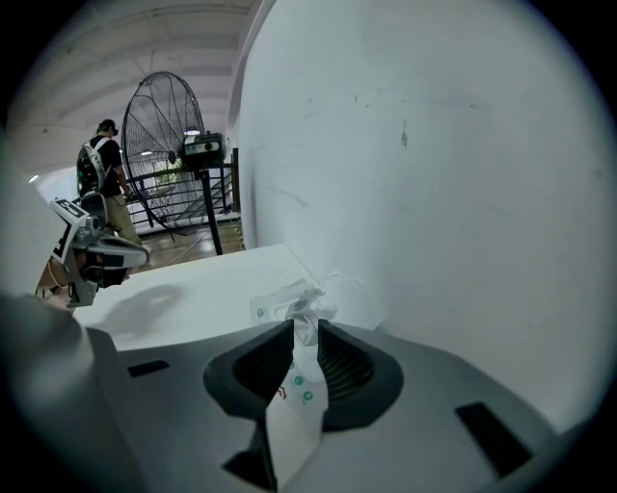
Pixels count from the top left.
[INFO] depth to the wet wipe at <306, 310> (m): 0.17
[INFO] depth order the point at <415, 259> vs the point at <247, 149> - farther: point at <247, 149>
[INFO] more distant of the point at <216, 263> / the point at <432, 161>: point at <216, 263>
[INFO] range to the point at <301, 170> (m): 0.27
